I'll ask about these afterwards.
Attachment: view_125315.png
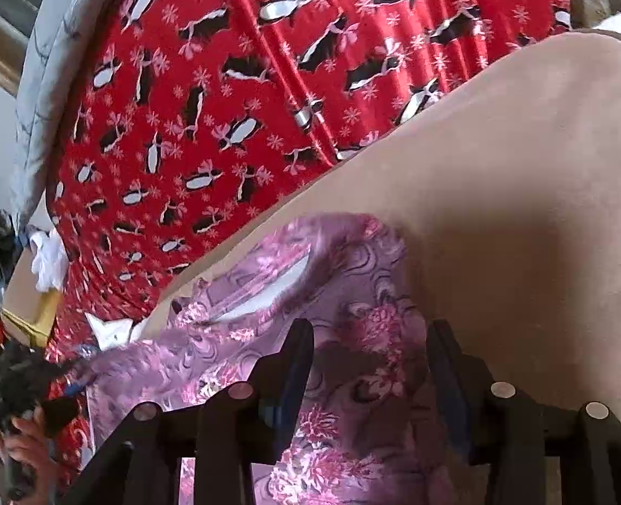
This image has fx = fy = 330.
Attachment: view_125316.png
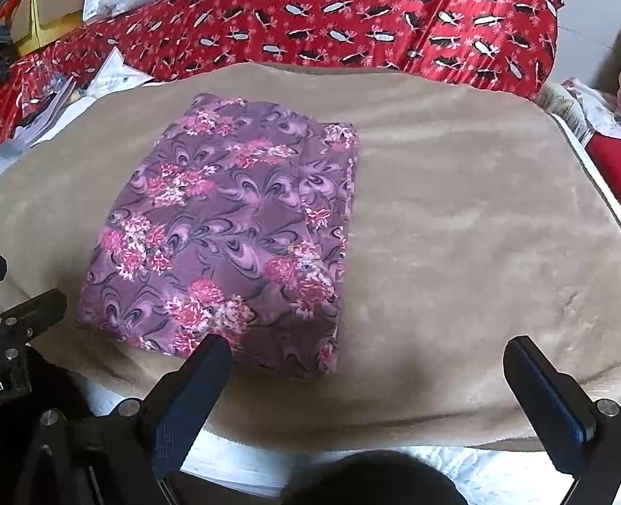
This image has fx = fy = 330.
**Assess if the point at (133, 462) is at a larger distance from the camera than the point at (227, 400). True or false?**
false

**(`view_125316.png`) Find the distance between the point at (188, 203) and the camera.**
about 26.1 cm

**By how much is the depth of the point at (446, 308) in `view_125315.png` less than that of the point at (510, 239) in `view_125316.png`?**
12.4 cm

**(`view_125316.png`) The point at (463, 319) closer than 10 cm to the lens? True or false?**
false

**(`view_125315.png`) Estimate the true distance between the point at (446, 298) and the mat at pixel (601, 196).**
about 8.6 cm

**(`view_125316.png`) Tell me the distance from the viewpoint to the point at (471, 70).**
about 53.9 cm

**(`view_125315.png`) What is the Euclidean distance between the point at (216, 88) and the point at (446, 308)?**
about 27.2 cm

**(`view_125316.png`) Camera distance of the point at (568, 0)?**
about 48.6 cm

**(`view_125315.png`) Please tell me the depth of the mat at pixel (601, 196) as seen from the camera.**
about 9.8 cm

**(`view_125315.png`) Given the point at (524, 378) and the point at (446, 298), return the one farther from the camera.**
the point at (446, 298)

